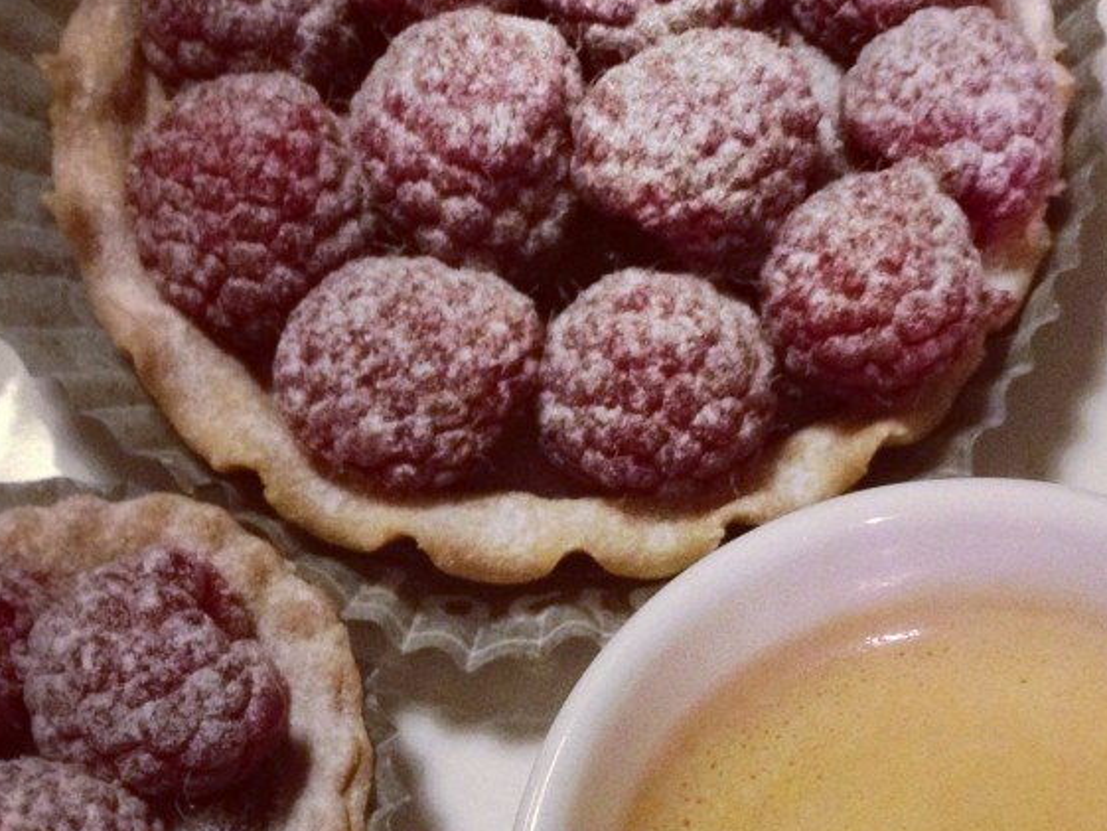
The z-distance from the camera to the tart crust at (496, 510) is 0.206 m.
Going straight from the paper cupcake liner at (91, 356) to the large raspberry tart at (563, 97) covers 0.042 m.
